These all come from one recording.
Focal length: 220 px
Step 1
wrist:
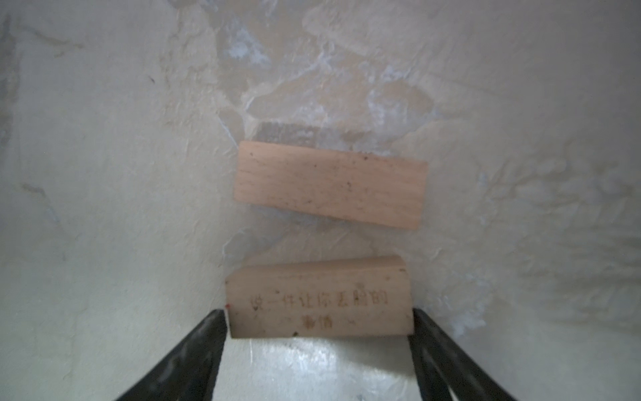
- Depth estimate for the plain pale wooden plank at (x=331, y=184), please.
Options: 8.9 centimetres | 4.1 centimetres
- 8.9 centimetres
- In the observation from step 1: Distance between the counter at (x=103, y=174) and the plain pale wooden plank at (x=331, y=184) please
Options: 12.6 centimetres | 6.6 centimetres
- 12.6 centimetres
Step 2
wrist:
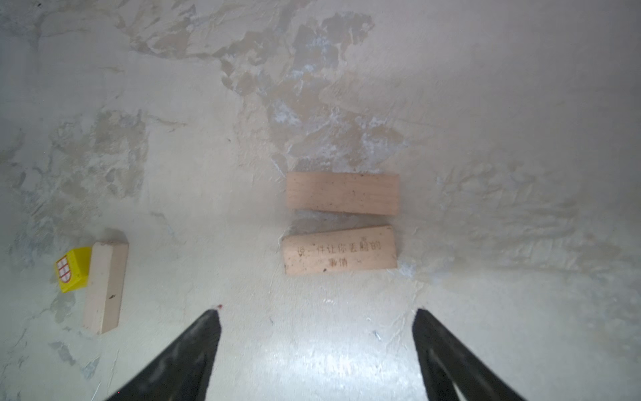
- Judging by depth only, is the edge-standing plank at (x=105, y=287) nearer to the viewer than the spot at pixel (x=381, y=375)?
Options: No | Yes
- No
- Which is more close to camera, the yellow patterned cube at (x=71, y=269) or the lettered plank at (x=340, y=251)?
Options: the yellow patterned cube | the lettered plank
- the lettered plank
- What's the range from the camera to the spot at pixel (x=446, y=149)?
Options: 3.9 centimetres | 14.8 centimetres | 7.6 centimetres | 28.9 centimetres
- 14.8 centimetres
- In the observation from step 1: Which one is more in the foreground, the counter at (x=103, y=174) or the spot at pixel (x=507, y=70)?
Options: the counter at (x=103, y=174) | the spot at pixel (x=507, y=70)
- the spot at pixel (x=507, y=70)
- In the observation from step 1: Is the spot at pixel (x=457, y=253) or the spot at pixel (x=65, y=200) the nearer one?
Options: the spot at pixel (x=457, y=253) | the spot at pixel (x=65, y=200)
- the spot at pixel (x=457, y=253)
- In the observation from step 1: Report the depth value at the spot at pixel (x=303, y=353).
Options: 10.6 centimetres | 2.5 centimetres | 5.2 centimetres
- 10.6 centimetres
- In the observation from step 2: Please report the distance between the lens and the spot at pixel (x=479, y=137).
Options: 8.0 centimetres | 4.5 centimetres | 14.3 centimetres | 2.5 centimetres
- 14.3 centimetres
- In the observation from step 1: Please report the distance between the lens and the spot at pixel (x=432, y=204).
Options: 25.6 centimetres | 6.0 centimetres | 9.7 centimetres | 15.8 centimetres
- 9.7 centimetres
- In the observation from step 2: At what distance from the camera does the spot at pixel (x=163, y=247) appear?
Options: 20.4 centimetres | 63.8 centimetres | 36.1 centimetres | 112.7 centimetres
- 20.4 centimetres
